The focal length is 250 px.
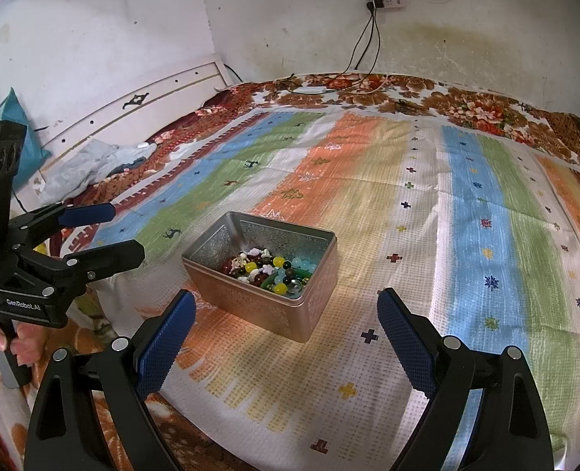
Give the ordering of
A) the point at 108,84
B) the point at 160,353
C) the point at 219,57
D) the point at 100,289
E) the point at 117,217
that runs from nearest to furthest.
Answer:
the point at 160,353 < the point at 100,289 < the point at 117,217 < the point at 108,84 < the point at 219,57

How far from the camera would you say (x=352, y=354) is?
20.1 cm

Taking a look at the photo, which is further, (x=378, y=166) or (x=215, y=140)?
(x=215, y=140)

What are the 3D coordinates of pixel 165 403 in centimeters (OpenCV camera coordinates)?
(-11.2, 15.3, 16.4)

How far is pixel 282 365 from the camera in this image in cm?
20.6

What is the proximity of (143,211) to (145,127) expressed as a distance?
0.685 m

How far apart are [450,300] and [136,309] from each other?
0.347m

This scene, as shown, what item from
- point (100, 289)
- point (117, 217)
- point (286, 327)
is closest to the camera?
point (286, 327)

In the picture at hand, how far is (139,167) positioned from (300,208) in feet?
1.909

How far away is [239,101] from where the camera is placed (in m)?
1.016

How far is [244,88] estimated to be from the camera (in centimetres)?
109.4

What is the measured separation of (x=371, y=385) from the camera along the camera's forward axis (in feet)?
0.570

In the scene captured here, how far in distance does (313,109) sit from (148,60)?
85.1cm

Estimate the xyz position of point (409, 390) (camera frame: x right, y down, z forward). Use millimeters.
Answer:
(101, 132, 160)

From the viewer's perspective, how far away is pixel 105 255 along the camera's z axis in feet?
0.370

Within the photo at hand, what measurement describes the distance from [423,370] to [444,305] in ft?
0.663

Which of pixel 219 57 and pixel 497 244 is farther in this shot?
pixel 219 57

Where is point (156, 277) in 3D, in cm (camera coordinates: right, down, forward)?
(-18.8, 6.1, 31.0)

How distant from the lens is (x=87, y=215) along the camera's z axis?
16.8 centimetres

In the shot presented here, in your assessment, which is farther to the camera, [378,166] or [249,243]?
[378,166]

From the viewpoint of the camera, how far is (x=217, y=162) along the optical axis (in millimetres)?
576

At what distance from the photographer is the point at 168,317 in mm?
84

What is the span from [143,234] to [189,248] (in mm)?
210
